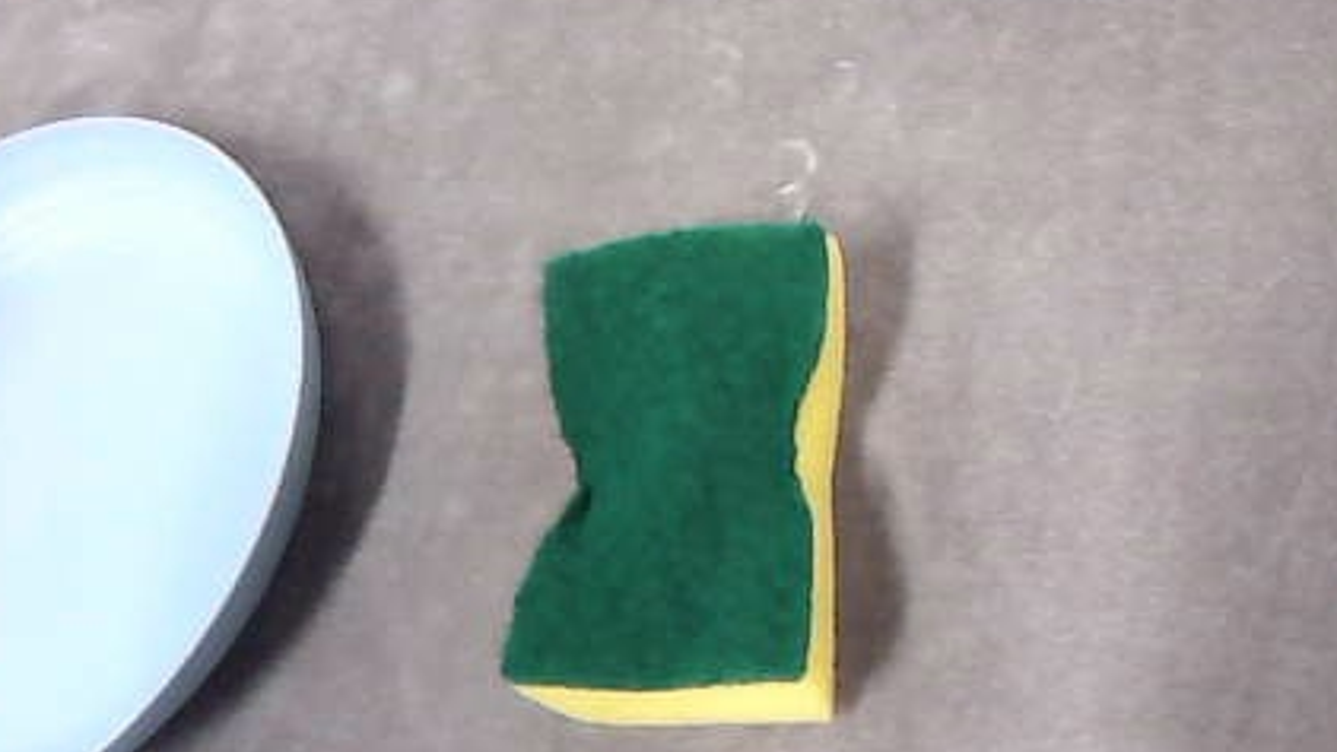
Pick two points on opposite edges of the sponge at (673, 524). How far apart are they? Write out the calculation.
Real size ≈ 10.3 cm
Edge pixels: (667, 723), (683, 229)
Apparent size = sqrt((683 - 667)^2 + (723 - 229)^2) = 494 px
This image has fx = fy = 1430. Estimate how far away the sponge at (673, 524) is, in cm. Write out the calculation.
Distance = focal length * real size / apparent size = 1430 * 10.3 / 494 = 29.8 cm
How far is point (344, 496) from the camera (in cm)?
35.7
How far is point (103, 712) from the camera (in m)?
0.35
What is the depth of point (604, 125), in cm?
36.5
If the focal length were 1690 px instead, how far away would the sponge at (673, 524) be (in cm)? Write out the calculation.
Distance = focal length * real size / apparent size = 1690 * 10.3 / 494 = 35.2 cm
